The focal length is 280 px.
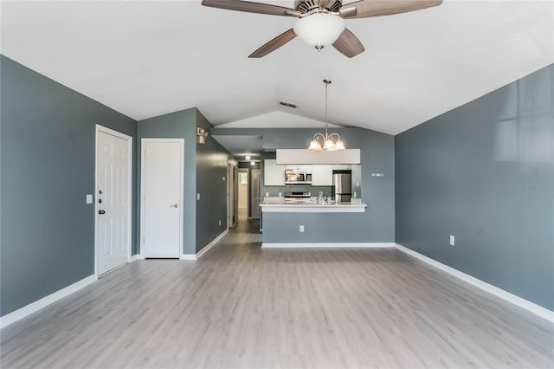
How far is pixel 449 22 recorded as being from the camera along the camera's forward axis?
225cm

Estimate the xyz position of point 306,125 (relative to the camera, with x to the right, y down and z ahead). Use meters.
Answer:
(0.63, -1.26, 6.04)

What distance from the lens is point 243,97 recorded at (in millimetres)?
4648

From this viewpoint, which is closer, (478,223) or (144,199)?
(478,223)

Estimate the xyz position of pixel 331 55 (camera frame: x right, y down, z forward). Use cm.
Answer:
(61, -142, 314)

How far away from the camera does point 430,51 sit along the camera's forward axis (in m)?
2.69

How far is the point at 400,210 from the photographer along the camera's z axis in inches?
219

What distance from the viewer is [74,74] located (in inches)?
118

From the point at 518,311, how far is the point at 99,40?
4.61 metres

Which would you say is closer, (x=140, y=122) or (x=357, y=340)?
(x=357, y=340)

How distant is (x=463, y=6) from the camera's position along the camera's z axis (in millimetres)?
2049

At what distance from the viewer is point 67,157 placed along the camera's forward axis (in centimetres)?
321

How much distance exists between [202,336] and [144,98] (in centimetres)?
324

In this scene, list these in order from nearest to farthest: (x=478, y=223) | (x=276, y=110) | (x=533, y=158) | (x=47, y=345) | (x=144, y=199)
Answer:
(x=47, y=345), (x=533, y=158), (x=478, y=223), (x=144, y=199), (x=276, y=110)

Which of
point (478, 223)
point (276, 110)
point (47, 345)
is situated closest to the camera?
point (47, 345)

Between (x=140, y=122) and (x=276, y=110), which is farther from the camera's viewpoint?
(x=276, y=110)

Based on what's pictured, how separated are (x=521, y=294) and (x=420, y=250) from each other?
1932mm

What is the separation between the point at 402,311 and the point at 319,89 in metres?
3.11

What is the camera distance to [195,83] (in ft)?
12.7

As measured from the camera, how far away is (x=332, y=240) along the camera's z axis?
19.1ft

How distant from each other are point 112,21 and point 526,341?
13.5 ft

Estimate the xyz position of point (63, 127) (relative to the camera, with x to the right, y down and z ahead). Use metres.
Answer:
(-2.36, -0.63, 3.15)

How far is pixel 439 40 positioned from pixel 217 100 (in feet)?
10.4
